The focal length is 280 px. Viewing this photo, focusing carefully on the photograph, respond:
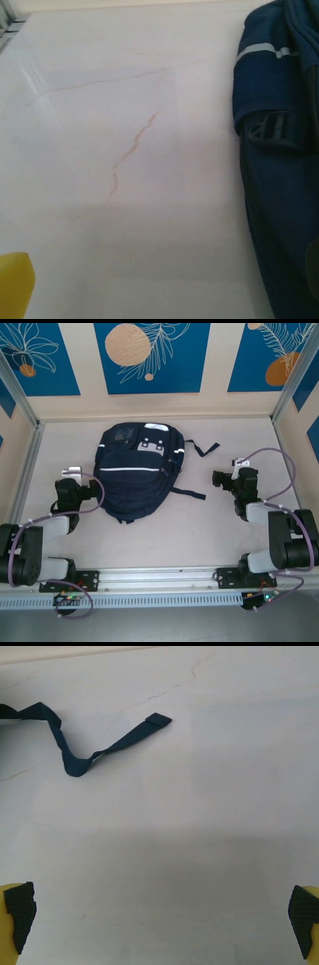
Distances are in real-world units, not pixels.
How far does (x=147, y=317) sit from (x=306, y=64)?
0.647ft

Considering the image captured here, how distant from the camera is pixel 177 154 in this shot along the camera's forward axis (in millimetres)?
225

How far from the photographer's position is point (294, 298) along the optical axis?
0.457ft

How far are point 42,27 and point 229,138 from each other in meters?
0.318

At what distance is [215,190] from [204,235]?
0.117 ft

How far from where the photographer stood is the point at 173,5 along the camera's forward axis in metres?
0.385

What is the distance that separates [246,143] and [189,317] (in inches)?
4.64

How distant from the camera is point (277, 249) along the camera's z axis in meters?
0.154

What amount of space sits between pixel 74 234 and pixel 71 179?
1.89 inches

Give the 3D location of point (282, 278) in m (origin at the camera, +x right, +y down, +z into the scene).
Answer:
(0.066, 0.064, 0.147)

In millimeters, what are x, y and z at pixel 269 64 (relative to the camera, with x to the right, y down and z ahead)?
(90, -78, 225)

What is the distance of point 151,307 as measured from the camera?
0.159 m

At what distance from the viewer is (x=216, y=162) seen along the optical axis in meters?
0.216

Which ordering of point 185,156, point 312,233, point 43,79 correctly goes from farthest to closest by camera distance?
point 43,79 > point 185,156 > point 312,233

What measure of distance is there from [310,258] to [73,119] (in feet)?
0.748

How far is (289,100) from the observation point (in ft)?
0.650

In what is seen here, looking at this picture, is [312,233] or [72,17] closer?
[312,233]

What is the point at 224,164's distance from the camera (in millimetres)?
213

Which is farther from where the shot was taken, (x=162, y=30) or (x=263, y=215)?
(x=162, y=30)

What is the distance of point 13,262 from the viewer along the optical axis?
8.6 centimetres

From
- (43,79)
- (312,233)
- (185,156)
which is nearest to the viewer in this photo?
(312,233)

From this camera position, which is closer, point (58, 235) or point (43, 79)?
point (58, 235)

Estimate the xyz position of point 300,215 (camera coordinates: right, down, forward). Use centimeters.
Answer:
(8.0, 3.2, 15.6)
